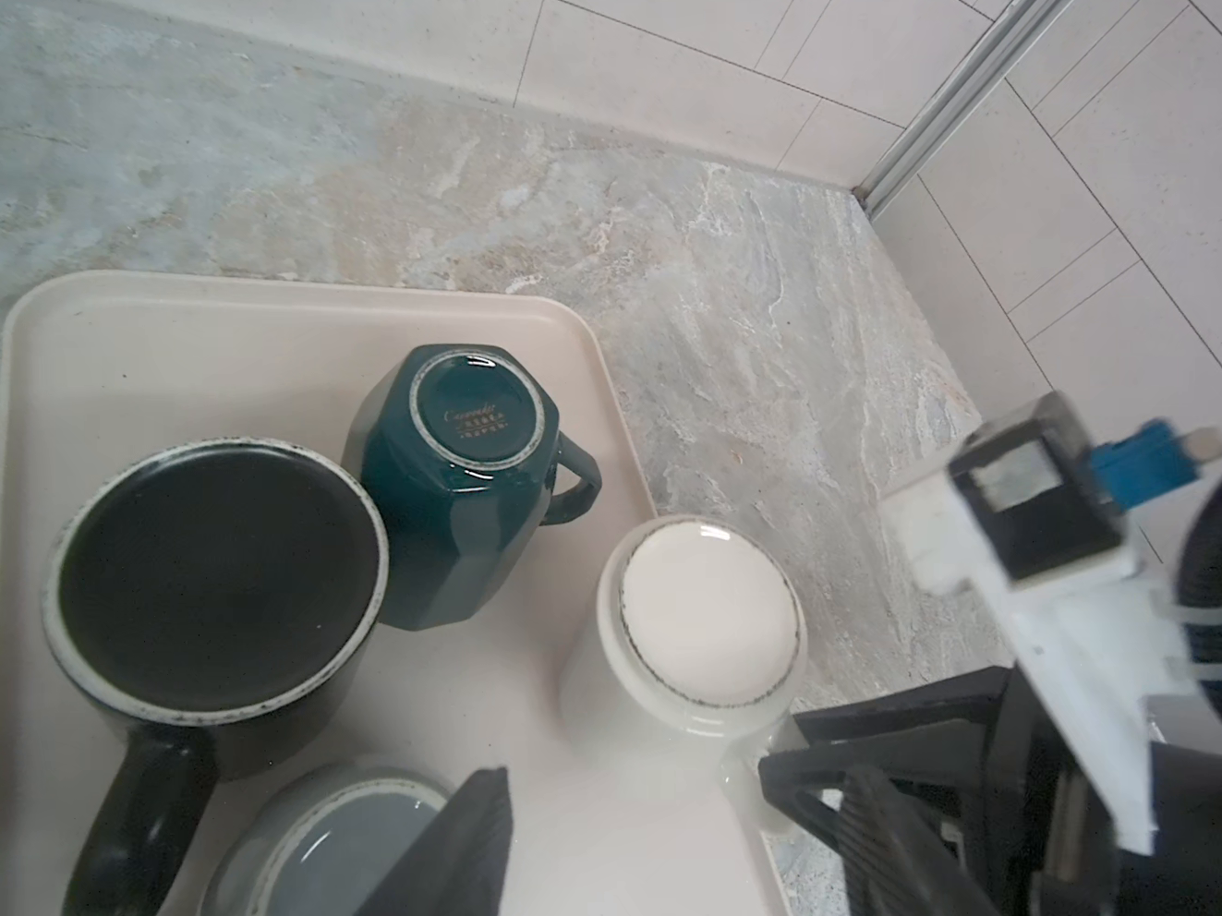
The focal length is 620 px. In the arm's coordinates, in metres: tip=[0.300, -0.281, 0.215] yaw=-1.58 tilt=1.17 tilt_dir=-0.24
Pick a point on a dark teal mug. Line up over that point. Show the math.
Dark teal mug: at (456, 451)
Where the gripper would land: (427, 871)
Offset right in the image ≈ -0.036 m (measured parallel to the ground, though from here the point appears right of the landing spot)
Offset up in the image ≈ 0.100 m
Image right, in the arm's axes = (cos(yaw), sin(yaw)) = (cos(-1.58), sin(-1.58)) = (-0.009, -1.000)
Image up, in the arm's axes = (-sin(yaw), cos(yaw)) = (1.000, -0.009)
Move = offset right × image right + offset up × image up = -0.036 × (-0.009, -1.000) + 0.100 × (1.000, -0.009) = (0.100, 0.035) m
Target = tip + move = (0.300, -0.281) + (0.100, 0.035) = (0.400, -0.246) m
Distance to move = √(0.100² + 0.035²) = 0.106 m
Lined up before moving (within 0.02 m)? 0.106 ≥ 0.02, so no
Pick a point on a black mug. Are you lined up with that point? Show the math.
Black mug: at (216, 583)
Where the gripper would land: (427, 871)
Offset right in the image ≈ -0.087 m
Offset up in the image ≈ 0.054 m
Image right, in the arm's axes = (cos(yaw), sin(yaw)) = (cos(-1.58), sin(-1.58)) = (-0.009, -1.000)
Image up, in the arm's axes = (-sin(yaw), cos(yaw)) = (1.000, -0.009)
Move = offset right × image right + offset up × image up = -0.087 × (-0.009, -1.000) + 0.054 × (1.000, -0.009) = (0.055, 0.087) m
Target = tip + move = (0.300, -0.281) + (0.055, 0.087) = (0.355, -0.194) m
Distance to move = √(0.055² + 0.087²) = 0.103 m
Lined up (within 0.02 m)? 0.103 ≥ 0.02, so no
